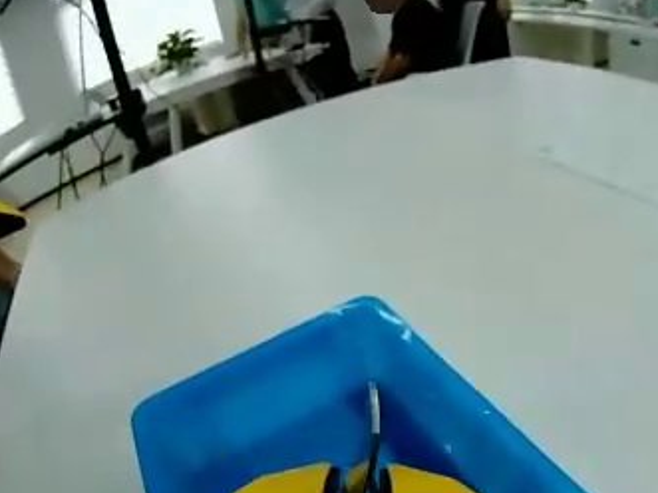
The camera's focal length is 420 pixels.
How far from the camera would you say pixel (571, 406) is? Tell me briefly.
=> Measured from the camera, pixel (571, 406) is 17.1 centimeters away.
How far from the camera would you say pixel (585, 48) is? Tell me briefly.
=> Measured from the camera, pixel (585, 48) is 272.9 centimeters away.
How far from the camera would you say pixel (311, 263) is? Tell me briefly.
=> Measured from the camera, pixel (311, 263) is 32.2 centimeters away.
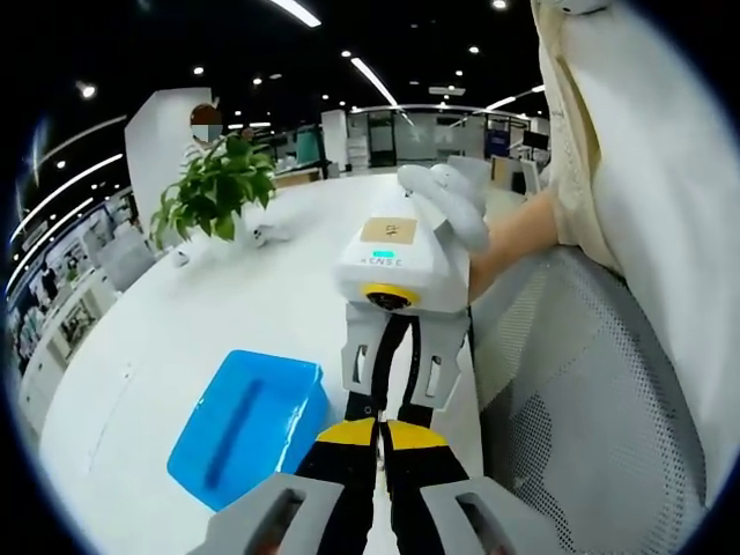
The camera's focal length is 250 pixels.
How far from the camera would you say pixel (415, 143) is? Tell me briefly.
=> Measured from the camera, pixel (415, 143) is 450.9 centimeters away.
How far from the camera would you say pixel (368, 374) is? Tell me briefly.
=> Measured from the camera, pixel (368, 374) is 16.0 centimeters away.
How far from the camera would you say pixel (498, 458) is? Tell me briefly.
=> Measured from the camera, pixel (498, 458) is 19.7 centimeters away.
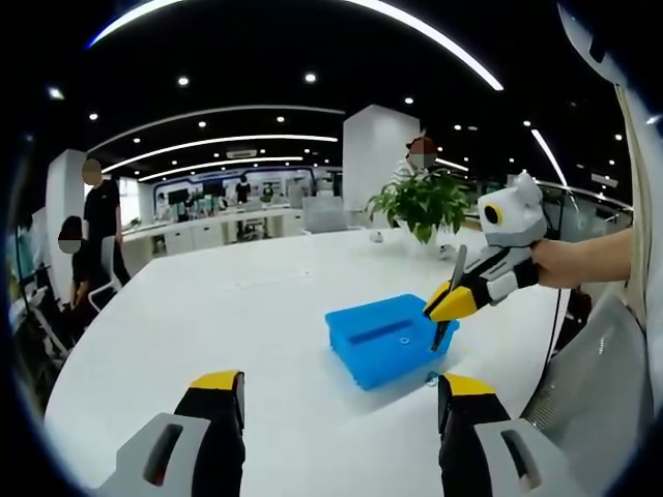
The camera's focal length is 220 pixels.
How far from the camera would you say pixel (285, 323) is? Tell me briefly.
=> Measured from the camera, pixel (285, 323) is 38.3 centimeters away.
How far from the camera would you say pixel (259, 229) is? Tell me briefly.
=> Measured from the camera, pixel (259, 229) is 439.7 centimeters away.
How far from the camera would you say pixel (259, 196) is? Tell me briefly.
=> Measured from the camera, pixel (259, 196) is 457.3 centimeters away.
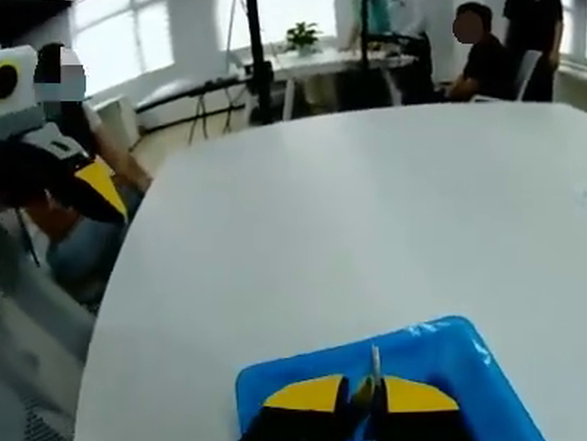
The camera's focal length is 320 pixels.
How far from the camera would you say pixel (539, 123) is? Tell me briefly.
=> Measured from the camera, pixel (539, 123) is 54.8 centimeters away.
How far from the camera would you say pixel (427, 144) is? Tell me briefly.
=> Measured from the camera, pixel (427, 144) is 48.2 centimeters away.
How far from the camera would you say pixel (444, 43) is? Tell me briefly.
=> Measured from the camera, pixel (444, 43) is 348.7 centimeters away.
